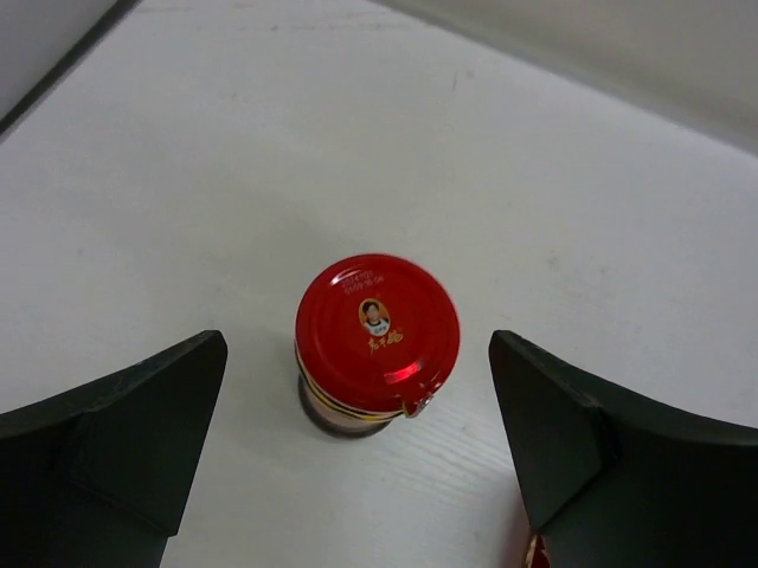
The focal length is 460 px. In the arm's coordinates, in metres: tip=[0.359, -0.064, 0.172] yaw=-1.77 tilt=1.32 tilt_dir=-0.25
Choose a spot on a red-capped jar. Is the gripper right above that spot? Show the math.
Red-capped jar: at (377, 334)
Where the gripper would land: (345, 364)
Gap right in the picture ~ 0.012 m
Gap up in the picture ~ 0.013 m
Picture right, in the arm's axes = (cos(yaw), sin(yaw)) = (cos(-1.77), sin(-1.77)) = (-0.198, -0.980)
Picture up, in the arm's axes = (-sin(yaw), cos(yaw)) = (0.980, -0.198)
Move = gap right * picture right + gap up * picture up = 0.012 * (-0.198, -0.980) + 0.013 * (0.980, -0.198) = (0.010, -0.014) m
Goal = tip + move = (0.359, -0.064) + (0.010, -0.014) = (0.369, -0.078) m
Length of the move = sqrt(0.010**2 + (-0.014)**2) = 0.017 m
Lined up (within 0.02 m)? 0.017 < 0.02, so yes
